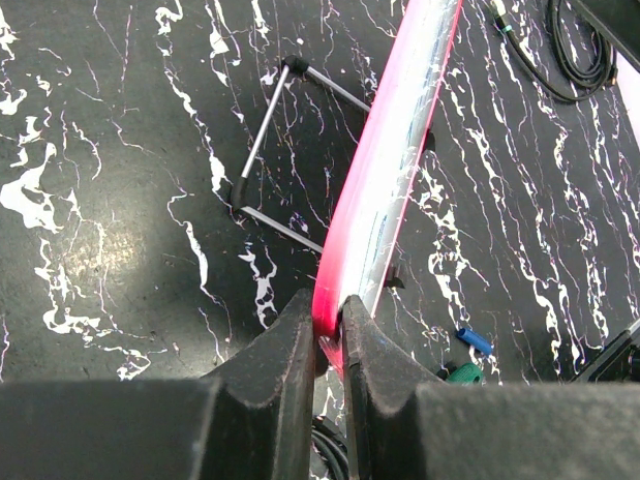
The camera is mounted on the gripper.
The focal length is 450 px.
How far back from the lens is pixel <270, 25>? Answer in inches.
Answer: 15.6 in.
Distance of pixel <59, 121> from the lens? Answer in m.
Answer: 0.299 m.
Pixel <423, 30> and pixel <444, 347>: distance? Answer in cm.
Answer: 35.8 cm.
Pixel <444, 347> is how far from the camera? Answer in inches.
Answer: 17.2 in.
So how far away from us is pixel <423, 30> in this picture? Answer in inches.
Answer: 5.4 in.
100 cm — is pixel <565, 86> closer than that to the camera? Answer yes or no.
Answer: Yes.
